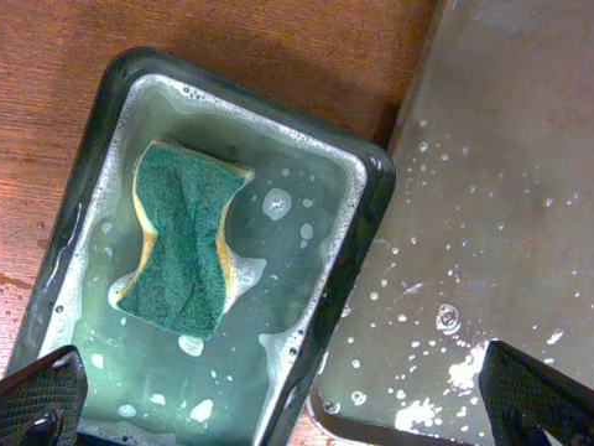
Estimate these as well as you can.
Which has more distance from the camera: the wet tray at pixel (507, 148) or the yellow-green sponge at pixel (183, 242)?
The wet tray
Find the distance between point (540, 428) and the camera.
0.075m
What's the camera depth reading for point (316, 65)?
0.284m
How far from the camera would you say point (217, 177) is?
0.250m
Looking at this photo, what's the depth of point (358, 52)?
0.288m
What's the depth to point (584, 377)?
0.360m
